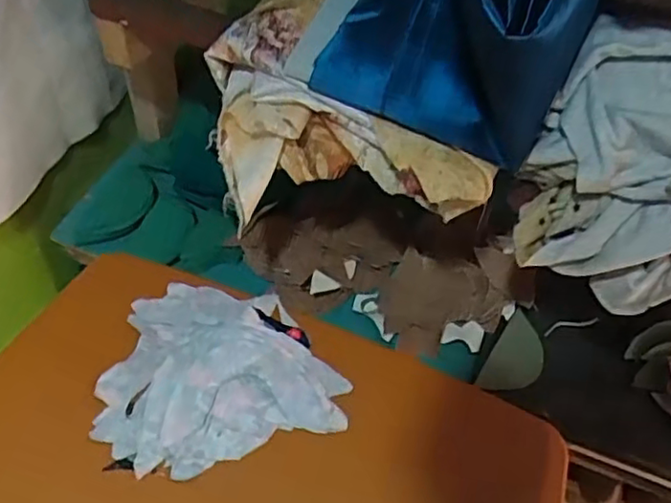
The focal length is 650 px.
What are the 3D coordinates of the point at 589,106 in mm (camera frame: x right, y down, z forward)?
(185, -106, 477)

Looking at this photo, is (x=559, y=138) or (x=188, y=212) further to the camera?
(x=188, y=212)

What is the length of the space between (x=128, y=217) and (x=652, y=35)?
1.859 ft

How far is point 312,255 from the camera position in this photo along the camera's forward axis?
0.730m

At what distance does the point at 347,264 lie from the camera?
0.736 metres

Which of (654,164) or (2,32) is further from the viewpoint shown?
(2,32)

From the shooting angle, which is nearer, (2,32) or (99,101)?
(2,32)

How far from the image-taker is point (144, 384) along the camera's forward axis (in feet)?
1.735

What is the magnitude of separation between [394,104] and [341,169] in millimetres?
104

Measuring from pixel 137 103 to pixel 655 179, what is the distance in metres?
0.614

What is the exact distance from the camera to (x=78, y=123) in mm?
816

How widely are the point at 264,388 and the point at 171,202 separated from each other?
32.8 cm

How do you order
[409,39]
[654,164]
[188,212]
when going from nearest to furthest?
1. [654,164]
2. [409,39]
3. [188,212]

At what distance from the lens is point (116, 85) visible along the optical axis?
85.8 cm

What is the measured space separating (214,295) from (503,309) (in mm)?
317

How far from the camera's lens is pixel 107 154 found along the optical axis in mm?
898

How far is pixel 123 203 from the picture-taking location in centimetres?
78.4

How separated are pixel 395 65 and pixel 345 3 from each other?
93 millimetres

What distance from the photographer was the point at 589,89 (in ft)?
1.576

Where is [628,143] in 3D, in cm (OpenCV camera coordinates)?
(20.5, -7.5, 45.8)

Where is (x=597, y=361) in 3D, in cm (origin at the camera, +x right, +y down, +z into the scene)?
(31.0, 13.1, 77.1)

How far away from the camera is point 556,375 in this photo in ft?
2.643

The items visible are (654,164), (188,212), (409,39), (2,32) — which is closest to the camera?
(654,164)
